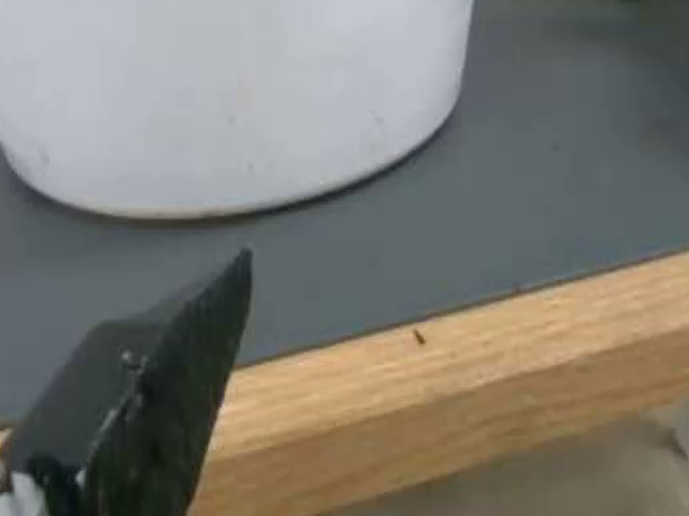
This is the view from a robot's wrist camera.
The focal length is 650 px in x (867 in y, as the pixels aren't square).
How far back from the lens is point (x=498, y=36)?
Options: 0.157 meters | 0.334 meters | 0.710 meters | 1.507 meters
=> 0.334 meters
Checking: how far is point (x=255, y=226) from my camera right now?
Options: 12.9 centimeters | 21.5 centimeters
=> 21.5 centimeters
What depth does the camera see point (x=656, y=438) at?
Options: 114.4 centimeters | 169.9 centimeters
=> 114.4 centimeters
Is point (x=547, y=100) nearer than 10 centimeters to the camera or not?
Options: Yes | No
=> No
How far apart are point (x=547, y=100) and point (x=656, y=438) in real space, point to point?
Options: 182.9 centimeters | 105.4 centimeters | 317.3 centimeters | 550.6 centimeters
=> 105.4 centimeters
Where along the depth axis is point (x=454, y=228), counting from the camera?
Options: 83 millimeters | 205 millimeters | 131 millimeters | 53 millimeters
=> 205 millimeters
